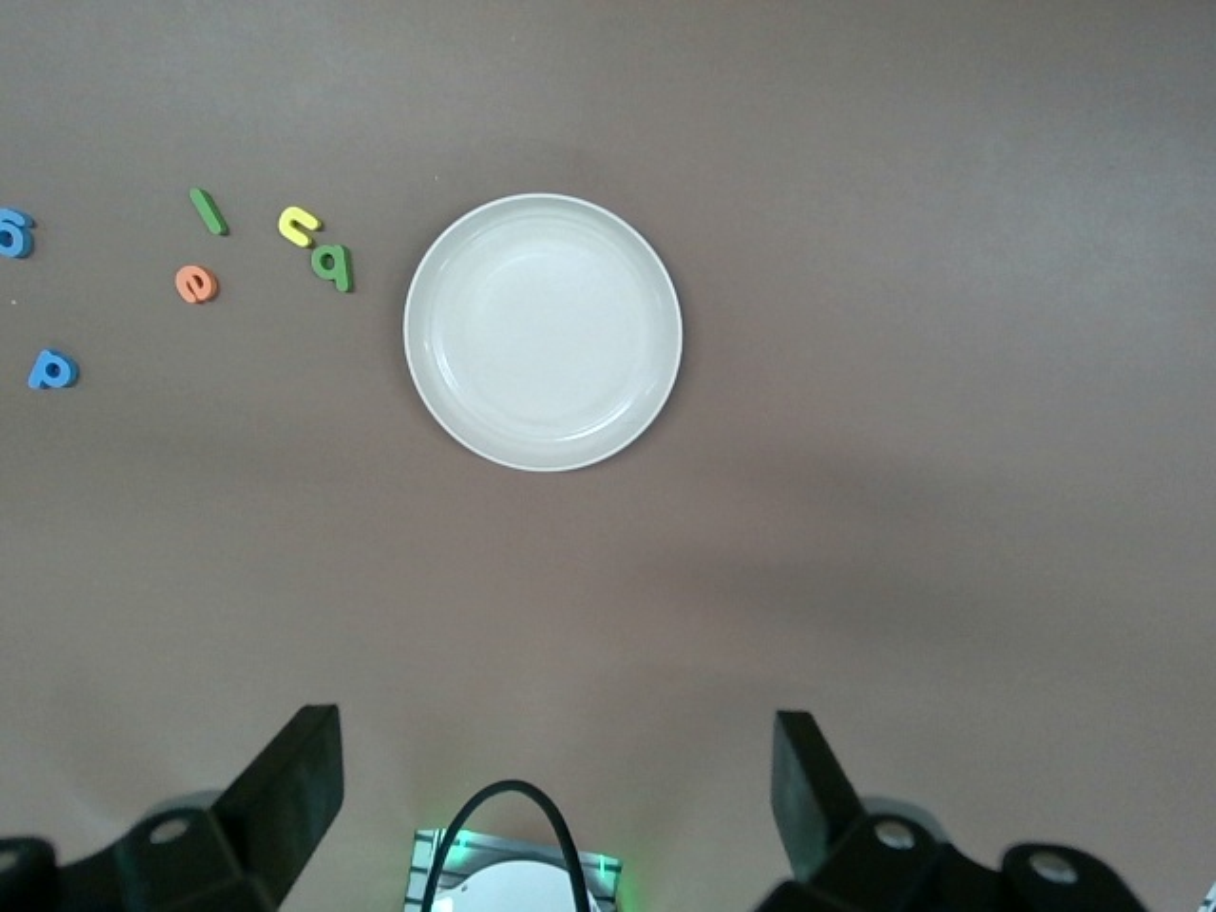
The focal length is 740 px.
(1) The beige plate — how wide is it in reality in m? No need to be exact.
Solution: approx. 0.20 m
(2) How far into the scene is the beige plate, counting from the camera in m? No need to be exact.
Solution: approx. 0.55 m
